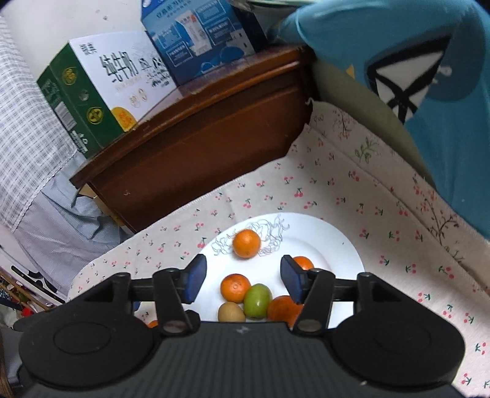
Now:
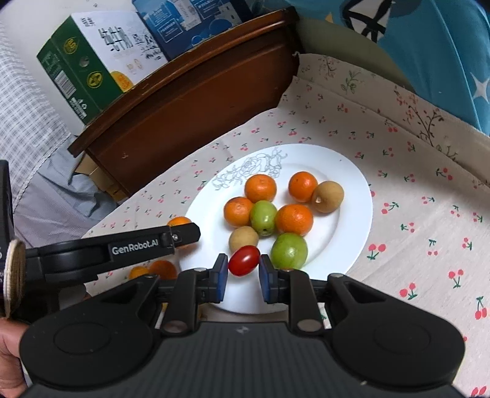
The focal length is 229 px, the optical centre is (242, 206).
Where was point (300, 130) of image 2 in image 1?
[306, 192]
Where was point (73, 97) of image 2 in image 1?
[73, 130]
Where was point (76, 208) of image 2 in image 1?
[78, 229]
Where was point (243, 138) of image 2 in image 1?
[247, 192]
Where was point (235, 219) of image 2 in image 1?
[230, 297]
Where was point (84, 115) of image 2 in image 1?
[85, 150]
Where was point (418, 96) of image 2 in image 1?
[437, 194]
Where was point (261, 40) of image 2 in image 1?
[273, 82]
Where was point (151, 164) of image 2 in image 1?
[153, 203]
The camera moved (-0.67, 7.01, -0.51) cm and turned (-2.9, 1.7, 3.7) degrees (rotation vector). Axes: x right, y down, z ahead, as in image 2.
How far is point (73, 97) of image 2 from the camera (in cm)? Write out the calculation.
Same point in image 1: (73, 130)
Lens distortion: too large to triangulate
Depth by eye ≈ 29.8 cm
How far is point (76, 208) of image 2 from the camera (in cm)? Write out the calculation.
Same point in image 1: (78, 229)
Lens distortion: too large to triangulate
Depth by eye ≈ 54.5 cm
